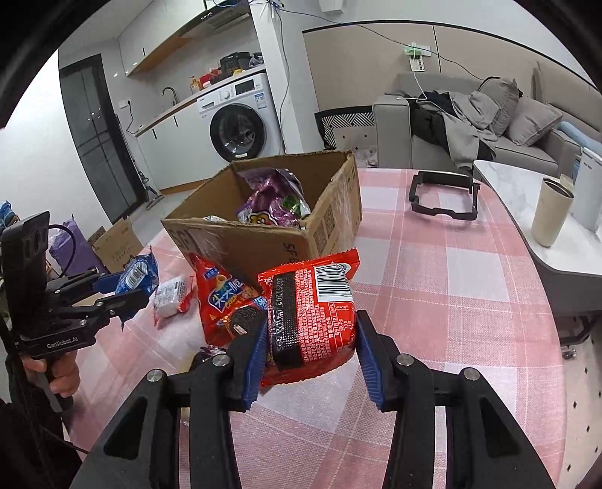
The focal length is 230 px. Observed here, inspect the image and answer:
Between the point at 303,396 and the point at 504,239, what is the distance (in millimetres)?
358

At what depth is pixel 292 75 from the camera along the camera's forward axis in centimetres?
153.0

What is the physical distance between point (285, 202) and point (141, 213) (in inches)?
129.72

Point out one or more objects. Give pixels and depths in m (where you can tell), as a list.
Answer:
- red snack packet [312,312]: 0.104 m
- pink checked tablecloth [432,293]: 0.237 m
- beige cup [551,211]
- small white packet [171,295]: 0.278 m
- box [263,241]: 0.193 m

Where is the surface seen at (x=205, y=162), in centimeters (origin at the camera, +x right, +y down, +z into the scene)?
(-117.0, -106.6, 218.4)

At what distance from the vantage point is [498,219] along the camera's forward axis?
30.3cm

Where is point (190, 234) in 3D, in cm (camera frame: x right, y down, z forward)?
(-14.3, -2.9, 24.5)

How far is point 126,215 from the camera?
7.513ft

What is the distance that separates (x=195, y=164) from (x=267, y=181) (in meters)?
2.613

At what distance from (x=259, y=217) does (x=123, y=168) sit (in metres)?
3.298

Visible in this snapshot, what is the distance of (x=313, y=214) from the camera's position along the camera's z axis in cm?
18.6

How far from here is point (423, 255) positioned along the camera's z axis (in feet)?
0.930

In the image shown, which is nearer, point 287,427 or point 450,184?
point 287,427

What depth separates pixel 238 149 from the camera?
1919mm

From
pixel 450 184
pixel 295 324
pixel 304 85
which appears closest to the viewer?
pixel 295 324

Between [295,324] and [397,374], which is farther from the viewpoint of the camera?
[295,324]

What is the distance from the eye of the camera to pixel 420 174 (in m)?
0.407

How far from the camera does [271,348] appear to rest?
0.318ft
